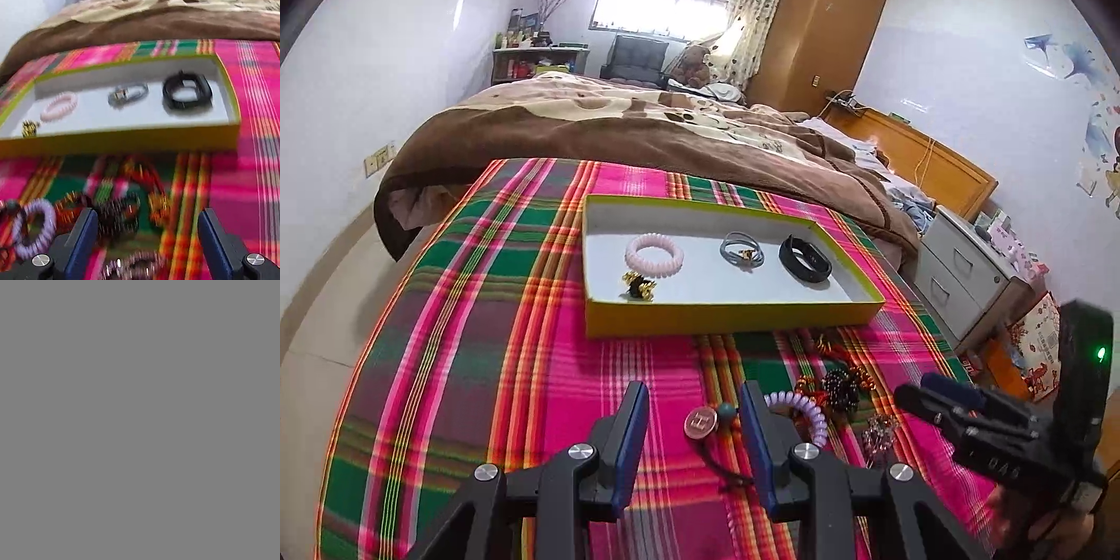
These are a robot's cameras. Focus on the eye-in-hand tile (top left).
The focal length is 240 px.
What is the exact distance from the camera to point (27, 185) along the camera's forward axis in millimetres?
218

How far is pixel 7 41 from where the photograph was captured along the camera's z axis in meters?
1.521

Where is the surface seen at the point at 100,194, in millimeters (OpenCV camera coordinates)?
(-34, 46, 196)

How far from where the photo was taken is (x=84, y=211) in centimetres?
10.8

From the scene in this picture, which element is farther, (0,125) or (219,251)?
(0,125)

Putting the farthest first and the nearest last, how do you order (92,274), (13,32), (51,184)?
(13,32), (51,184), (92,274)

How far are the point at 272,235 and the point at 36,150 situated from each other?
0.756 feet

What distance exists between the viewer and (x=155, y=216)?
164 mm

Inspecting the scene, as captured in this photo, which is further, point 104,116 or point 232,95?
point 104,116

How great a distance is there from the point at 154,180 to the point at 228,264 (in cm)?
12.2

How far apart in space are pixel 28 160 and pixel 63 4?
246.0 cm

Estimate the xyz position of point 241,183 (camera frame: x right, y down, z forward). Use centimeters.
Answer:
(8.2, 3.4, 17.7)

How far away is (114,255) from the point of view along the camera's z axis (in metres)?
0.152

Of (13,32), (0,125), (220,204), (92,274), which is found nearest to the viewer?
(92,274)

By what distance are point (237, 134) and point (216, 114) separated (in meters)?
0.058

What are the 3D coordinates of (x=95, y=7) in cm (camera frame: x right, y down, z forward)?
(-21.4, -63.2, 99.3)

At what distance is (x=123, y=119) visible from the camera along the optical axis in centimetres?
26.4

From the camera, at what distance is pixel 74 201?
179 millimetres

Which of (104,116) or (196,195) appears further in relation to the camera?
(104,116)

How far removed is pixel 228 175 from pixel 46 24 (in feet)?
3.385

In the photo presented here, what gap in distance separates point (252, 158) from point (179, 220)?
87mm

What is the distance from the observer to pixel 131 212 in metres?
0.169

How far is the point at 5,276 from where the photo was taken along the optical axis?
66 mm
